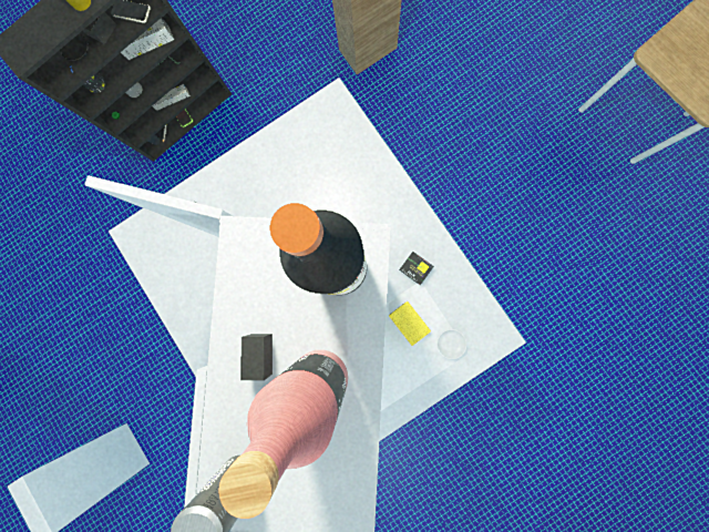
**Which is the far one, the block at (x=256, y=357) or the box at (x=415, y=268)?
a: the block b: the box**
b: the box

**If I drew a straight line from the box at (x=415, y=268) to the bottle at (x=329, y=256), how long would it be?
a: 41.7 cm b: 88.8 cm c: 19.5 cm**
b: 88.8 cm

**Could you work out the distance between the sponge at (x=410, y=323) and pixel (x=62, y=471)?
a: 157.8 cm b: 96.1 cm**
a: 157.8 cm

